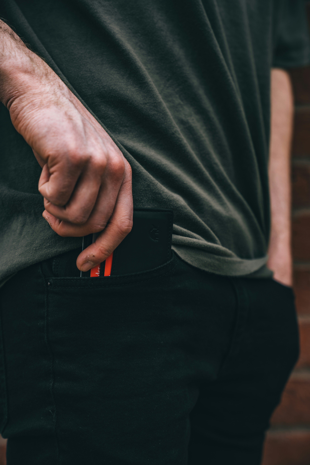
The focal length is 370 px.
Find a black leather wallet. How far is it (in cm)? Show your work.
Location: (142, 242)
Opposite edges: (82, 275), (173, 216)
Apparent size = sqrt((173 - 82)^2 + (275 - 216)^2) = 108 px
Real size: about 8.3 cm
Distance = focal length * real size / apparent size = 370 * 8.3 / 108 = 28.4 cm
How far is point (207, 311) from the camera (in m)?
0.329
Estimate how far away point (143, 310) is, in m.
0.289
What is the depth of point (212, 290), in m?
0.334
